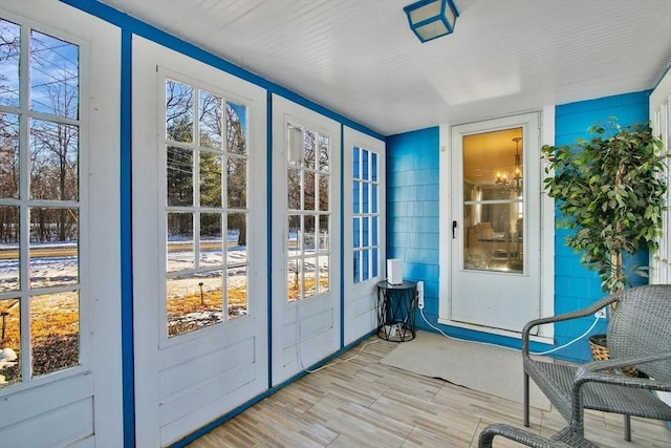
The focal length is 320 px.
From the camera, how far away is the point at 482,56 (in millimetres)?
2076

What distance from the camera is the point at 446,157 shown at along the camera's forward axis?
3562mm

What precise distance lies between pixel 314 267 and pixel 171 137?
1.51 metres

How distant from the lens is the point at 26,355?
136 cm

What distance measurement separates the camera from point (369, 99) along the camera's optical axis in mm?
2824

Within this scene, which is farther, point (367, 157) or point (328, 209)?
point (367, 157)

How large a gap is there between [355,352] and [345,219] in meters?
1.32

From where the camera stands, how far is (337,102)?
9.48 feet

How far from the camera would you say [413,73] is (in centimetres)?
234

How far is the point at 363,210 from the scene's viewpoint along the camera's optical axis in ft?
11.7

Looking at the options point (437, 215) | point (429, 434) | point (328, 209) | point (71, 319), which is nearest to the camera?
point (71, 319)

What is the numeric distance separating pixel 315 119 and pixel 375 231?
154 cm

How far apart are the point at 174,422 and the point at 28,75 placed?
1.85 metres

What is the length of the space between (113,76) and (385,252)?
122 inches

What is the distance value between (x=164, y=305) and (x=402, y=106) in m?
2.52

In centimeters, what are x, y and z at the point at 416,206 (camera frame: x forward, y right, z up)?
(378, 95, 21)

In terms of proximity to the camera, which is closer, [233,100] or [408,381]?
[233,100]

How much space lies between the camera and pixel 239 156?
2.20 metres

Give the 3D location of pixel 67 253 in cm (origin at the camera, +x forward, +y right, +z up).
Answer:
(148, -123, -13)

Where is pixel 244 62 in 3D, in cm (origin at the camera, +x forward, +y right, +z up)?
(216, -61, 108)

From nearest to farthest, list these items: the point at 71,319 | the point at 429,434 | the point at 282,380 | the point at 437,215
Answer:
the point at 71,319 → the point at 429,434 → the point at 282,380 → the point at 437,215

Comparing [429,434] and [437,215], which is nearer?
[429,434]

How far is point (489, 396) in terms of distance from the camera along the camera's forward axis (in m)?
2.39
